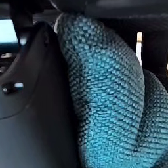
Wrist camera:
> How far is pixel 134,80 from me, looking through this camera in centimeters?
approximately 6.3 cm
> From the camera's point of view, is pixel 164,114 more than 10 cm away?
nope
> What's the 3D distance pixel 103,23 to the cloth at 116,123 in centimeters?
approximately 3.2 cm
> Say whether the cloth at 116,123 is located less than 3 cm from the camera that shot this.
nope
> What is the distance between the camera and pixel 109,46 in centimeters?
approximately 6.0 cm
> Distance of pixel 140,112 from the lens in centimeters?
approximately 6.4 cm
